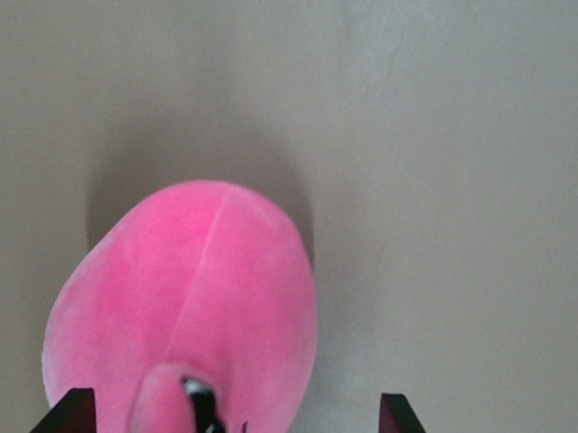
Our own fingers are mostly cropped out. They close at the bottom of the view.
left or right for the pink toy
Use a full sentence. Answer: Aligning the TCP with the pink toy requires a shift to the left.
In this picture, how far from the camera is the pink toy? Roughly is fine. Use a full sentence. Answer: Looking through the camera, the pink toy is about 189 mm away.
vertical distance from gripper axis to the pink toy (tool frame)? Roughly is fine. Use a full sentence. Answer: For the arm to point straight at the pink toy, its up/down shift in the gripper's own frame is 28 mm up.
